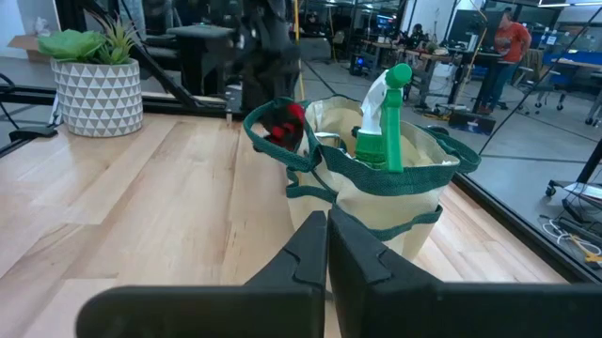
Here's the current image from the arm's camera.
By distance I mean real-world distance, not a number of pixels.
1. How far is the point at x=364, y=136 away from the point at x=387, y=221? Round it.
about 7cm
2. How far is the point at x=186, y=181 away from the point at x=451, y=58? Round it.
about 480cm
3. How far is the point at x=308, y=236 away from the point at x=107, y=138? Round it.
about 58cm
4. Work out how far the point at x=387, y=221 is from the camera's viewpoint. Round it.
about 23cm
